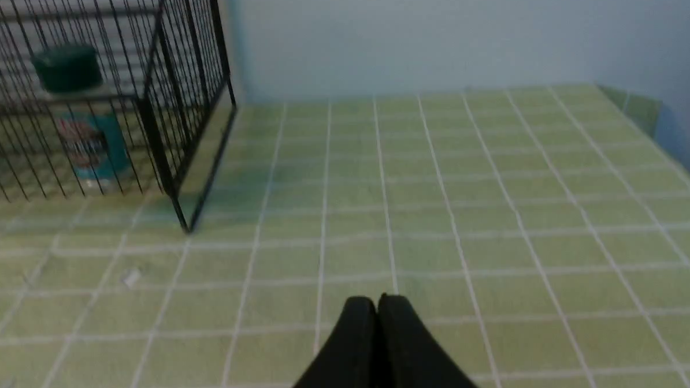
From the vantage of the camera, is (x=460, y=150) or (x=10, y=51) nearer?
(x=460, y=150)

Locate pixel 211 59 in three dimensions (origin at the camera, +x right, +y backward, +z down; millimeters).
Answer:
(-129, -516, -130)

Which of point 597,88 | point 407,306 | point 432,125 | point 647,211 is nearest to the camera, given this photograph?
point 407,306

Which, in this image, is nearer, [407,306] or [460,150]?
[407,306]

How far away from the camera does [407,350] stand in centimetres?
8.8

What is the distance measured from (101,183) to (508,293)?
32.6 cm

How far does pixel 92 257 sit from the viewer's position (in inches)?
14.64

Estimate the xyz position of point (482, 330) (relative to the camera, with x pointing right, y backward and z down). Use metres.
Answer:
(0.079, -0.300, 0.079)

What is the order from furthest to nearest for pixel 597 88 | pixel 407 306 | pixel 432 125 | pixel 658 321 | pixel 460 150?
pixel 597 88, pixel 432 125, pixel 460 150, pixel 658 321, pixel 407 306

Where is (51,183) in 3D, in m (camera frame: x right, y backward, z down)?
(-0.247, -0.452, -0.008)

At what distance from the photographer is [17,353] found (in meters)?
0.31

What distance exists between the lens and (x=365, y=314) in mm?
103

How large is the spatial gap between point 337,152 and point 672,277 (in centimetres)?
27.7

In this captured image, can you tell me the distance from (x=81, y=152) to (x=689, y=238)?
44.6cm

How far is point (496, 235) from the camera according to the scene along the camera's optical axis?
369 mm

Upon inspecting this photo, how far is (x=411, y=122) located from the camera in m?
0.52

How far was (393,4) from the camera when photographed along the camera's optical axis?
524mm

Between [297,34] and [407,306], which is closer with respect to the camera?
[407,306]

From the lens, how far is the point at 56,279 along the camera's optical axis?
35.6 centimetres

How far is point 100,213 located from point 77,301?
0.313 feet

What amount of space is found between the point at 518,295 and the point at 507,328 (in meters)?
0.03

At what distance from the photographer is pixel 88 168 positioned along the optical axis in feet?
1.38

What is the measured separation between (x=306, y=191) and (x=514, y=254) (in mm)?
169
